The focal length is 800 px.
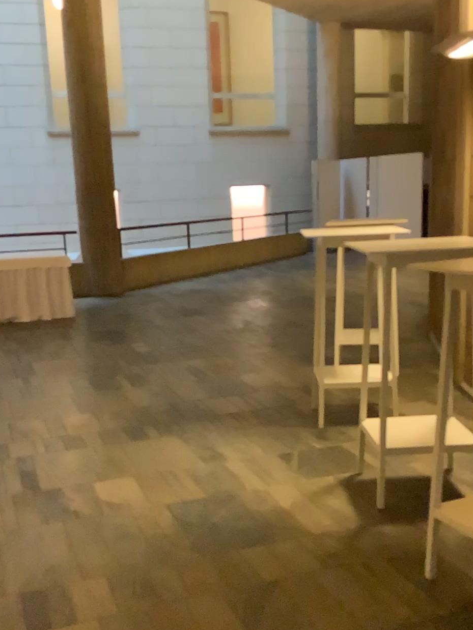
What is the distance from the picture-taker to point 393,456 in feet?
12.3

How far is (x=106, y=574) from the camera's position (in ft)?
10.0

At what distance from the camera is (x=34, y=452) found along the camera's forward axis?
14.8 ft

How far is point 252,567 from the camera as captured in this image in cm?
308

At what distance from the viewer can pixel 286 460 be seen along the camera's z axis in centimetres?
425

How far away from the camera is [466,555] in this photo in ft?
9.26

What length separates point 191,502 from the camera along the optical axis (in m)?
3.74

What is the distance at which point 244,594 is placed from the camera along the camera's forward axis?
287 cm

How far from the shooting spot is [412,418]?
395 centimetres
